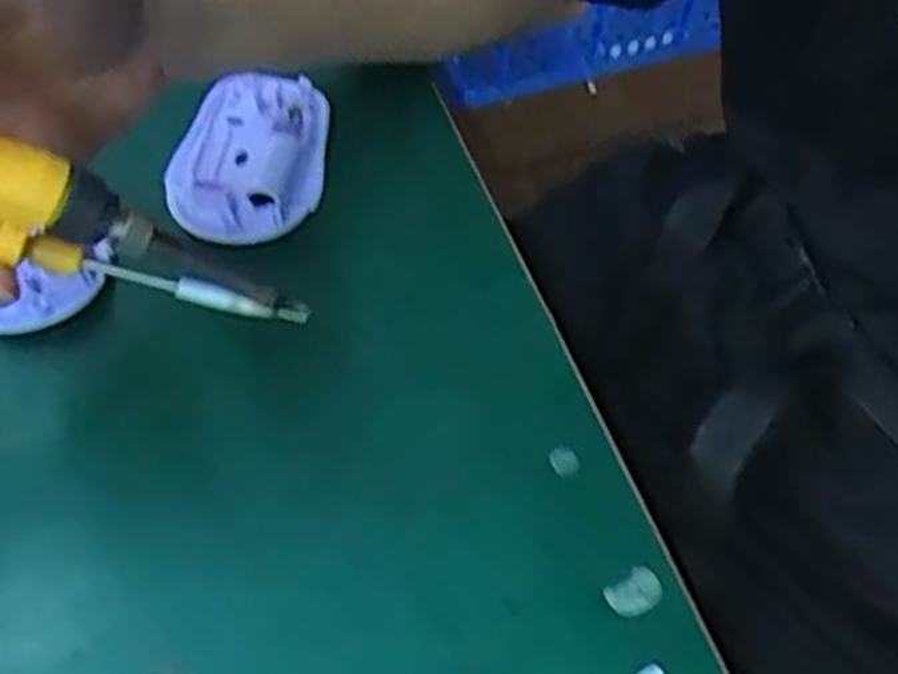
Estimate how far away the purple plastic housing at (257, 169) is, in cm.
40.4
